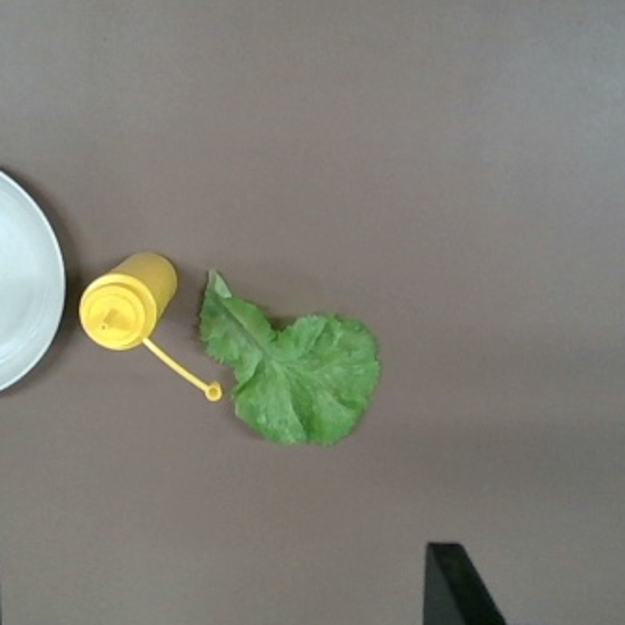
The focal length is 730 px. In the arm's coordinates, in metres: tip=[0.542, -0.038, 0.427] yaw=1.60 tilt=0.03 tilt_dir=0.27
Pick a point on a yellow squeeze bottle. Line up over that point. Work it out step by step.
Yellow squeeze bottle: pixel (121, 309)
Spot straight below the gripper: (243, 290)
Gap right in the image ≈ -0.070 m
Gap up in the image ≈ 0.012 m (measured in the arm's xy plane; from this camera angle, the point appears below the landing spot)
Image right, in the arm's axes = (cos(yaw), sin(yaw)) = (cos(1.60), sin(1.60)) = (-0.029, 1.000)
Image up, in the arm's axes = (-sin(yaw), cos(yaw)) = (-1.000, -0.029)
Move = gap right × image right + gap up × image up = -0.070 × (-0.029, 1.000) + 0.012 × (-1.000, -0.029) = (-0.010, -0.070) m
Goal = tip + move = (0.542, -0.038) + (-0.010, -0.070) = (0.532, -0.108) m
Distance to move = √((-0.010)² + (-0.070)²) = 0.071 m
Lined up before the move (within 0.02 m)? 0.071 ≥ 0.02, so no
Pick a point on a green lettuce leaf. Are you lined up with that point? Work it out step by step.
Green lettuce leaf: pixel (305, 375)
Spot straight below the gripper: (243, 290)
Gap right in the image ≈ 0.049 m
Gap up in the image ≈ -0.067 m
Image right, in the arm's axes = (cos(yaw), sin(yaw)) = (cos(1.60), sin(1.60)) = (-0.029, 1.000)
Image up, in the arm's axes = (-sin(yaw), cos(yaw)) = (-1.000, -0.029)
Move = gap right × image right + gap up × image up = 0.049 × (-0.029, 1.000) + (-0.067) × (-1.000, -0.029) = (0.066, 0.051) m
Goal = tip + move = (0.542, -0.038) + (0.066, 0.051) = (0.608, 0.013) m
Distance to move = √(0.066² + 0.051²) = 0.083 m
Lined up (within 0.02 m)? 0.083 ≥ 0.02, so no
